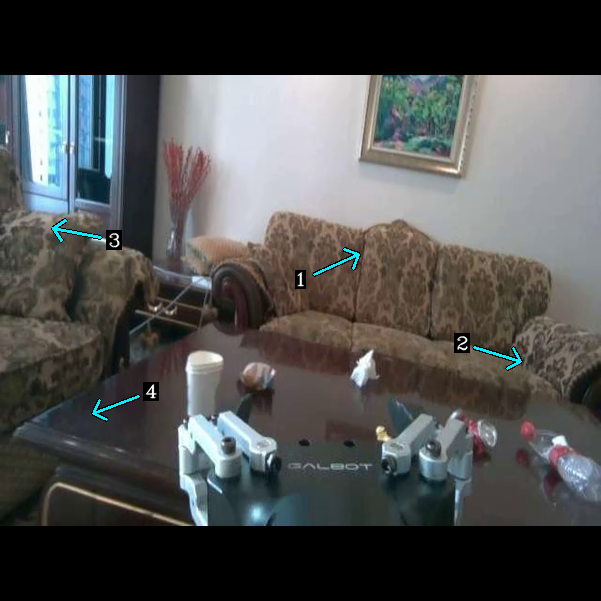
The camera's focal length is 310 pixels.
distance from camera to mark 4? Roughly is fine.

0.6 m

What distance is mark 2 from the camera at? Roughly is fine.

1.9 m

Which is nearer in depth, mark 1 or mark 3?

mark 3

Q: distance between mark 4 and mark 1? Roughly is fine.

1.9 m

